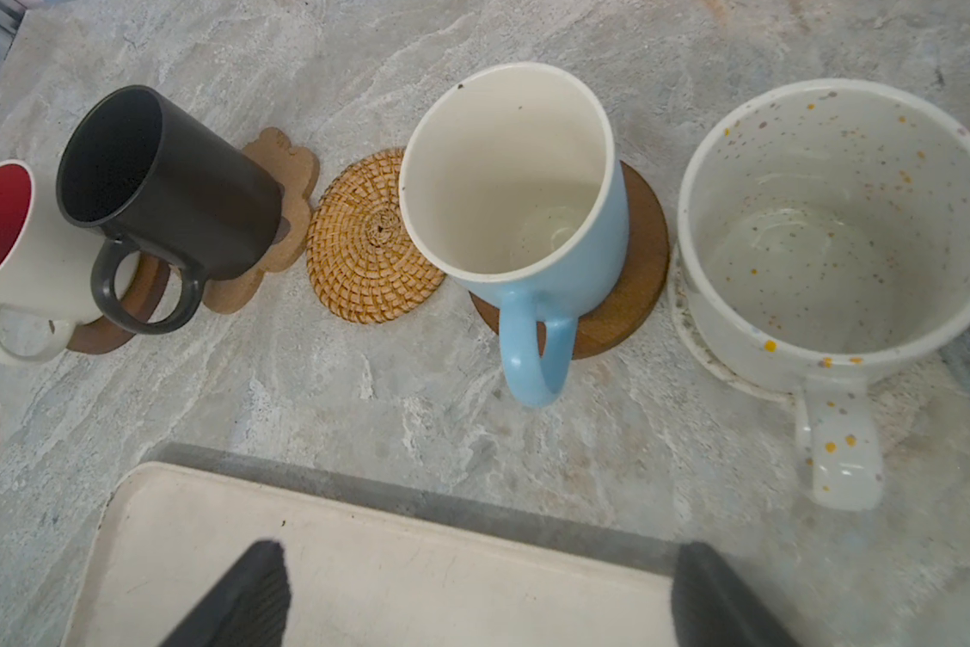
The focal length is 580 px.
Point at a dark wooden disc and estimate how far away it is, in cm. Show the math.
Location: (643, 262)
Edge pixels: (608, 349), (652, 190)
Apparent size = √((652 - 608)² + (349 - 190)²) = 165 px
True size ≈ 8.0 cm
Depth = focal length · true size / apparent size = 580 · 8.0 / 165 = 28.1 cm
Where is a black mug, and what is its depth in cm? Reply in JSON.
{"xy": [160, 184], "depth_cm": 30.7}
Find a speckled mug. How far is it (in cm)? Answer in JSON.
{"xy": [839, 228], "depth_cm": 25.8}
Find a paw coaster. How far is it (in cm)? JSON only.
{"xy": [286, 166], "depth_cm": 40.4}
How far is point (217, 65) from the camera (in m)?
0.478
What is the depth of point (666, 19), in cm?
34.2
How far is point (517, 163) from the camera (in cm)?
27.1
